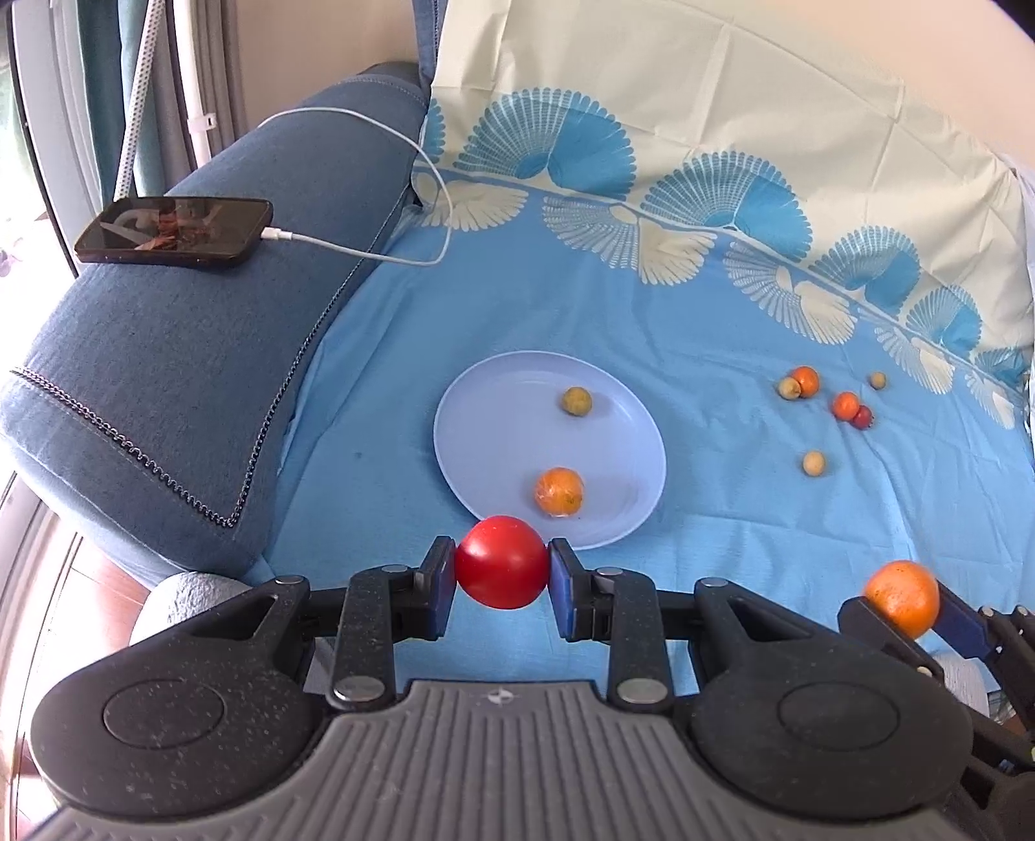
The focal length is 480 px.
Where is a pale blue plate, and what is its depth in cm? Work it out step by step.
Pixel: (504, 427)
Endpoints: (437, 409), (664, 482)
Span in pixels = √((664 − 437)² + (482 − 409)²) = 238 px
Real span ≈ 20.1 cm
Depth = focal length × real span ÷ span in pixels = 480 × 20.1 ÷ 238 = 40.5 cm
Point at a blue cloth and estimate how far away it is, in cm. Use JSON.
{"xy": [828, 541], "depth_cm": 39.7}
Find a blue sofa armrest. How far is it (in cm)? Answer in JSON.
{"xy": [145, 413], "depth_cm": 22.3}
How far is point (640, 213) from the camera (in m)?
0.654
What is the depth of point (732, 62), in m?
0.477
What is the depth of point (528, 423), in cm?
42.5
